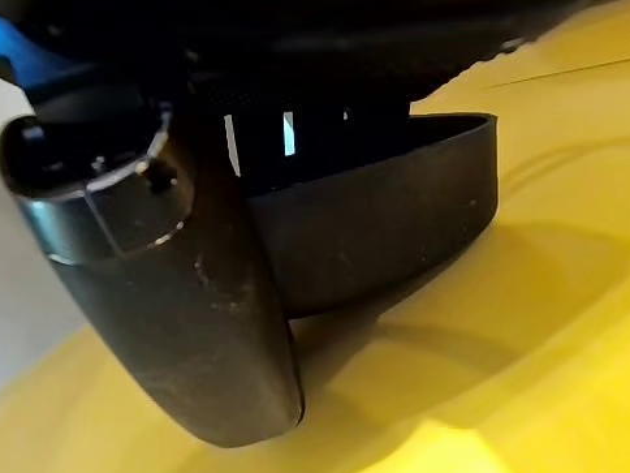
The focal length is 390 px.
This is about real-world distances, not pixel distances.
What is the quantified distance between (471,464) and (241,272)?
55 millimetres

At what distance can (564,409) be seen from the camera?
0.073 metres

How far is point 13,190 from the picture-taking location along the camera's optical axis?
0.162 ft

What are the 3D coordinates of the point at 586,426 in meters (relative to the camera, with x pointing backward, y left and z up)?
(-0.069, -0.045, -0.032)

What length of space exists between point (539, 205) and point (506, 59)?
0.176 m

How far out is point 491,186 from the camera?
10.2 centimetres

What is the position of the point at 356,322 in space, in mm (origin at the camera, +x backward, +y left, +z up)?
(-127, -13, -27)

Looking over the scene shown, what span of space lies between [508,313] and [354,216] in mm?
46

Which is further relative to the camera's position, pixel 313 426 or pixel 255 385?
pixel 313 426

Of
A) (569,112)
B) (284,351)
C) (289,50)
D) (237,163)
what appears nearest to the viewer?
(289,50)

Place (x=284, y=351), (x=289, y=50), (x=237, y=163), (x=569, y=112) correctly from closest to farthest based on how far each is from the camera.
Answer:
(x=289, y=50) < (x=284, y=351) < (x=237, y=163) < (x=569, y=112)

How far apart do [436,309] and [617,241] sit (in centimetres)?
4.4

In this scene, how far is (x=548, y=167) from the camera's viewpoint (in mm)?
142

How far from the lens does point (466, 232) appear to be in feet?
0.324

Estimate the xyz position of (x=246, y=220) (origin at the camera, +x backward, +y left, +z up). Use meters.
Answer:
(-0.067, 0.012, 0.003)

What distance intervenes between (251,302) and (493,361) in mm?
56

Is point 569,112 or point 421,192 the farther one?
point 569,112

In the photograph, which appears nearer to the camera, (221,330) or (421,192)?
(221,330)

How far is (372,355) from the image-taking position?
0.111 meters

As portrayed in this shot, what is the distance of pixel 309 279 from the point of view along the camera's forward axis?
0.276 feet

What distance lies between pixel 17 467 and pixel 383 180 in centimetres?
26.4

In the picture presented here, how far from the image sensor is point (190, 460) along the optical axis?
0.118m

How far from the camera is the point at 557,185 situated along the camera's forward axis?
0.426 feet
